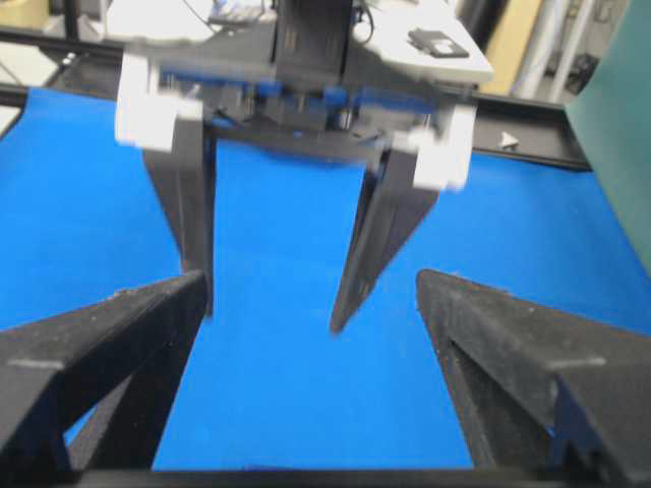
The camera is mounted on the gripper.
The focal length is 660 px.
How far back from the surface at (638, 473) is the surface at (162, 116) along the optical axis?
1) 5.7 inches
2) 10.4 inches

1

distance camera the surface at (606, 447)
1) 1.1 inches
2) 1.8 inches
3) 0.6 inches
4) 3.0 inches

4

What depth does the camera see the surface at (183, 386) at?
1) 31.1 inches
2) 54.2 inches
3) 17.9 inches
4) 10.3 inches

3

